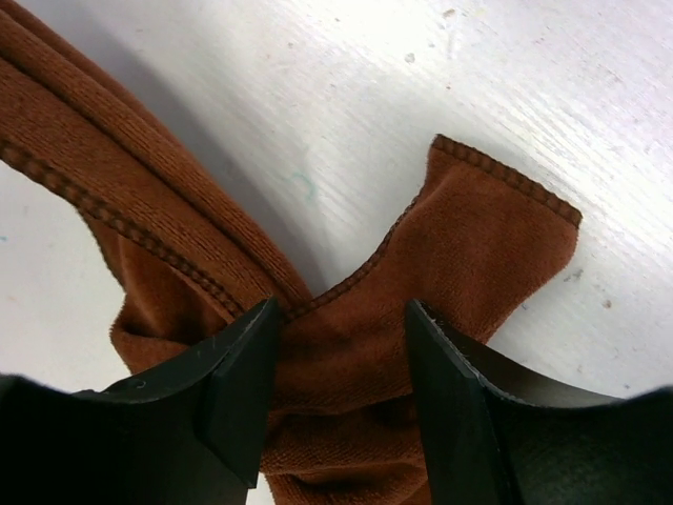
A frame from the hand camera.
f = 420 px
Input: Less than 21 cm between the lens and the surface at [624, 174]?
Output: yes
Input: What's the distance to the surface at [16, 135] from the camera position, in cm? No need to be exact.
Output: 12 cm
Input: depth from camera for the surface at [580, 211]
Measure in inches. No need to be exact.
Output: 6 in
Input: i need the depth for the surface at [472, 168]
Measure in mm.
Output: 144 mm
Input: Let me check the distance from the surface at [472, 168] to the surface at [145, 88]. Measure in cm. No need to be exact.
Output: 15 cm
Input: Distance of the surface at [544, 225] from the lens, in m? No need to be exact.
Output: 0.14 m
